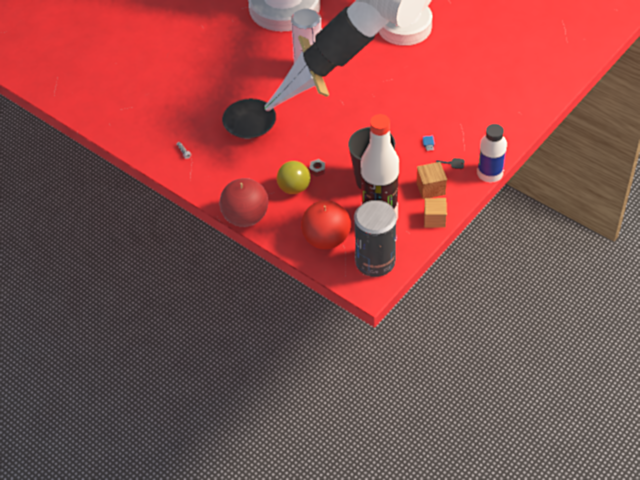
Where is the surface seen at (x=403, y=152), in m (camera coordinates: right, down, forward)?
(0.147, -0.154, 2.151)

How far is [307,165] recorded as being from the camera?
7.022 ft

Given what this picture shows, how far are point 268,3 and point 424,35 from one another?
30.6 centimetres

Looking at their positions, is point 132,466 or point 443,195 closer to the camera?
point 443,195

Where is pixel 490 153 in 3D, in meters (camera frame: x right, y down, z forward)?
(0.285, -0.145, 2.045)

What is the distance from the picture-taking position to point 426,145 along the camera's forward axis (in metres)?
2.151

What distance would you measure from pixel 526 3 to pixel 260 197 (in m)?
0.730

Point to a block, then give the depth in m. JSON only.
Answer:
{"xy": [431, 180], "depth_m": 2.055}

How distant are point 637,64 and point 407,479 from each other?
100.4 centimetres

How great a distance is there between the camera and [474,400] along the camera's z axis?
2.735m

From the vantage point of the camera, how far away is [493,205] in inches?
121.29

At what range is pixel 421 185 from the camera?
6.790 ft

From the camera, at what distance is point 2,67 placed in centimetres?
232.0

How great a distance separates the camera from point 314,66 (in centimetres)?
201.0

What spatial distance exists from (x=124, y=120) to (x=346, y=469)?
36.35 inches

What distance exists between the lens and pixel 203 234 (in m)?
3.056

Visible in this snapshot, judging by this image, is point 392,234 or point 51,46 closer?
point 392,234
